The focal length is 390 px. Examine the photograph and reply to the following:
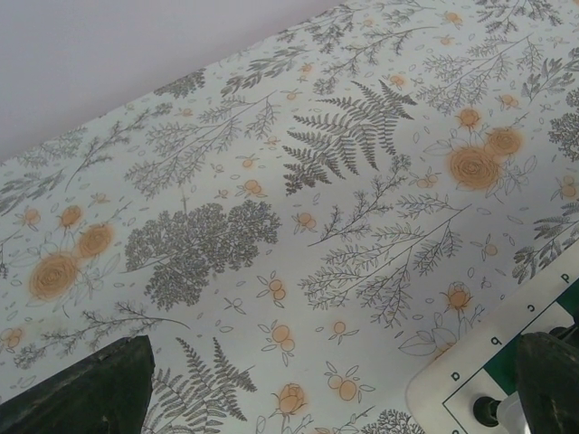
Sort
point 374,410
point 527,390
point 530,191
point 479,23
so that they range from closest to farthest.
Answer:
point 527,390 < point 374,410 < point 530,191 < point 479,23

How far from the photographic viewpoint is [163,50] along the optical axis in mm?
409

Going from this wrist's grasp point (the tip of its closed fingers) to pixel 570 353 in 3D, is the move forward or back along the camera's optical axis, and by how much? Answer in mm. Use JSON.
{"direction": "back", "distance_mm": 23}

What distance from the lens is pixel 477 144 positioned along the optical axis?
1.103 ft

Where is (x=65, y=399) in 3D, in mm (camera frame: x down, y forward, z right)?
(31, 70, -38)

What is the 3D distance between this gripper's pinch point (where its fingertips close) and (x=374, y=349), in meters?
0.192

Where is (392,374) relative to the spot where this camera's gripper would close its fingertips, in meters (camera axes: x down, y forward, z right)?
(0.073, 0.166, 0.060)

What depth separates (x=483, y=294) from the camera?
27.5 cm

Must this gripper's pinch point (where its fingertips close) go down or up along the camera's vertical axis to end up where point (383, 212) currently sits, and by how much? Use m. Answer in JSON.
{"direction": "up", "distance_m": 0.038}

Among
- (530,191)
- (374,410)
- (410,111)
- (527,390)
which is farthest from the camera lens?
(410,111)

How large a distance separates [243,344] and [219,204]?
0.402 ft

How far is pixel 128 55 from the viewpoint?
0.397 metres

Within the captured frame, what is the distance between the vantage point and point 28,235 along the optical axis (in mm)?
361

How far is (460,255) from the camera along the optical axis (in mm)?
292

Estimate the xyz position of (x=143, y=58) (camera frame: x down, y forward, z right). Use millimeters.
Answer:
(-160, 406, -146)

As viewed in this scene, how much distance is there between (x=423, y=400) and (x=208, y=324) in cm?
16.1

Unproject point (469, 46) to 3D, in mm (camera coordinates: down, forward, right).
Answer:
(-180, 393, 190)

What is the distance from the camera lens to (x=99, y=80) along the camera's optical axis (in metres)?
0.403

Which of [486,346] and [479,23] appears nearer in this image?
[486,346]

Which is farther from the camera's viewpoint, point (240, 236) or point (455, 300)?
point (240, 236)

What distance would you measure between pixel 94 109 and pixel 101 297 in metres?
0.211

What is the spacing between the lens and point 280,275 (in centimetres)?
30.8

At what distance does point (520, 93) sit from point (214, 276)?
1.076 ft

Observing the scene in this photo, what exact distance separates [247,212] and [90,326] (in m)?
0.148

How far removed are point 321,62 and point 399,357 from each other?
302 millimetres

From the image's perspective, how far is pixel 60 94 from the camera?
39.6 cm

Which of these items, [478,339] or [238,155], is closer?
[478,339]
